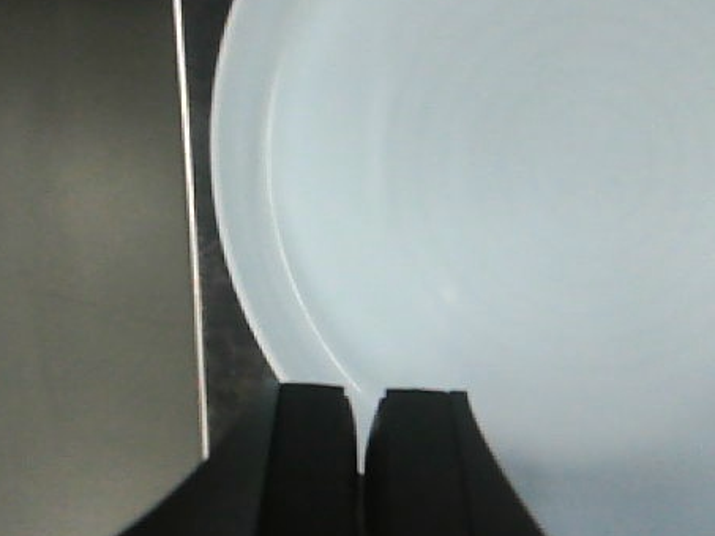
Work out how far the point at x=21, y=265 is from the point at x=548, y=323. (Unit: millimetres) 900 millimetres
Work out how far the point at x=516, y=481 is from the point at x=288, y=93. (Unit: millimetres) 116 millimetres
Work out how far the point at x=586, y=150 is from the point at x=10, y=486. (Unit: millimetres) 963 millimetres
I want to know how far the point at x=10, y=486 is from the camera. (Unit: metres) 0.971 metres
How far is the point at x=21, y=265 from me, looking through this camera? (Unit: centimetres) 96.9 centimetres
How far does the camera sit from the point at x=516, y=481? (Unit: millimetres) 202 millimetres
